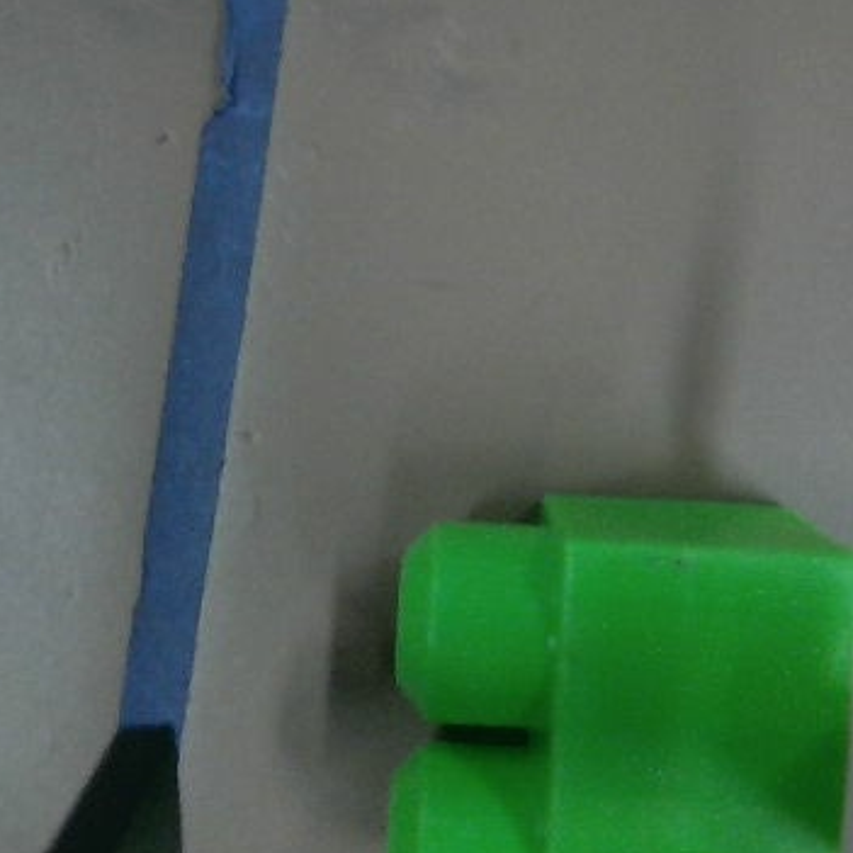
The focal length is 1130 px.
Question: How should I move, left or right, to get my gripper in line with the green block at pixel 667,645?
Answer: right

